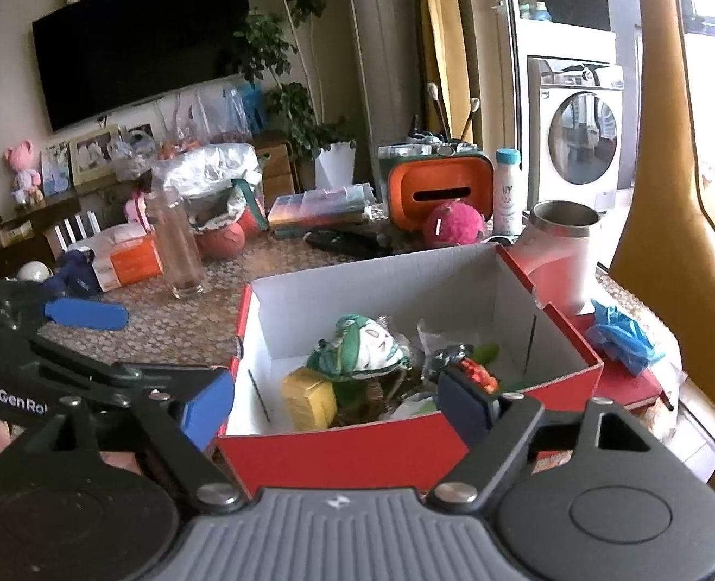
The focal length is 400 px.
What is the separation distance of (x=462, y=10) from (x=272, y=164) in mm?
1099

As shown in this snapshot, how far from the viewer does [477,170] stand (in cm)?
63.1

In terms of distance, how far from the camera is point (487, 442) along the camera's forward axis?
0.072 m

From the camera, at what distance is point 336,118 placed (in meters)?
1.882

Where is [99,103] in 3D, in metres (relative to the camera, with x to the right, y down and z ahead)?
(-1.331, -0.967, 1.636)

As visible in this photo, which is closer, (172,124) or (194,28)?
(194,28)

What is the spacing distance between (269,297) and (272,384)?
9.5 cm

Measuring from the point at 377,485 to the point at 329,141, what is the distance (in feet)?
5.663

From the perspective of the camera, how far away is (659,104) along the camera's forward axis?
1.911 ft

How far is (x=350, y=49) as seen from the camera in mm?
1717

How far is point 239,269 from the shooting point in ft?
2.246

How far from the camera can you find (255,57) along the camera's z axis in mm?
1592

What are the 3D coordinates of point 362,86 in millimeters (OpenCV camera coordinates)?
(35, -966, 1762)

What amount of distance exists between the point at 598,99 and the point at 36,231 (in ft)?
9.896

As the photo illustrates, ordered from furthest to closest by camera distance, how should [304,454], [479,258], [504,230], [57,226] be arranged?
1. [57,226]
2. [504,230]
3. [479,258]
4. [304,454]

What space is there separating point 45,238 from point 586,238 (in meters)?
2.256

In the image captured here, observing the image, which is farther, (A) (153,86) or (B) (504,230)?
(A) (153,86)

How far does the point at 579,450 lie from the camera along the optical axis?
0.213 feet

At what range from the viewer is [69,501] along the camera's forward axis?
45 mm

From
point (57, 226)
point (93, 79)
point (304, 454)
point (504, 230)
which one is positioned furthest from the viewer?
point (57, 226)

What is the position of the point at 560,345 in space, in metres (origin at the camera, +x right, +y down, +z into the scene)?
(0.169, 0.046, 0.307)

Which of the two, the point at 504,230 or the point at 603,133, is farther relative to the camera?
the point at 603,133

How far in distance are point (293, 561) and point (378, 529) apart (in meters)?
0.013
